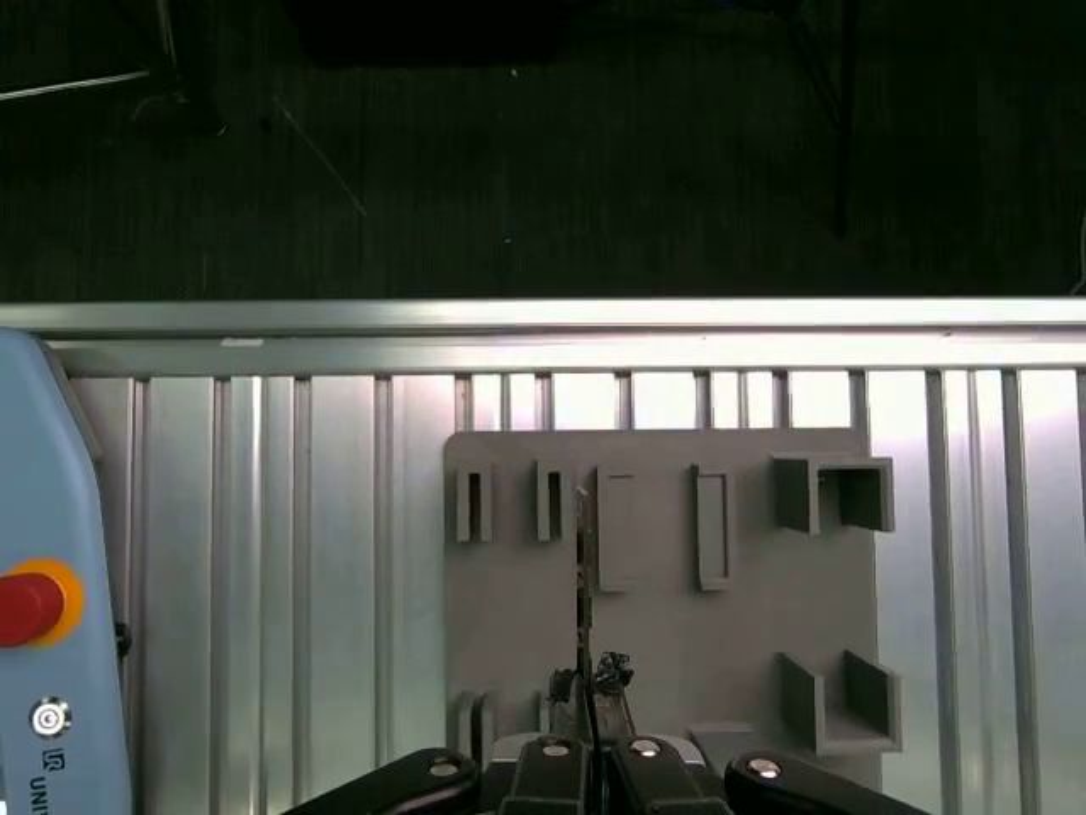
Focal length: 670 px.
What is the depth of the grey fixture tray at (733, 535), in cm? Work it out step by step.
True span: about 20.7 cm
Edge pixels: (447, 607), (874, 607)
Apparent span = 874 - 447 = 427 px
Depth = focal length * true span / apparent span = 670 * 20.7 / 427 = 32.5 cm
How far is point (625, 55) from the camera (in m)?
1.150
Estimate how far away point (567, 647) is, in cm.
31.9
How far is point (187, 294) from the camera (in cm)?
111.9
